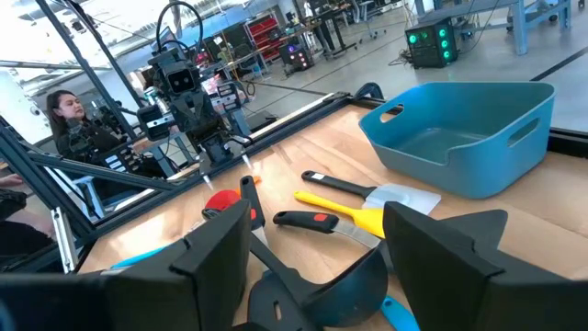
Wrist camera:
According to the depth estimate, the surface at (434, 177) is 349 millimetres from the camera.
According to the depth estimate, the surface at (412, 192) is 372 millimetres from the camera.
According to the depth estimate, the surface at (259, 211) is 405 millimetres from the camera.
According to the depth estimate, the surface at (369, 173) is 462 millimetres from the camera.
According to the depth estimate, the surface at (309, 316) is 270 millimetres from the camera.
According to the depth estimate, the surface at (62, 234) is 636 millimetres from the camera.
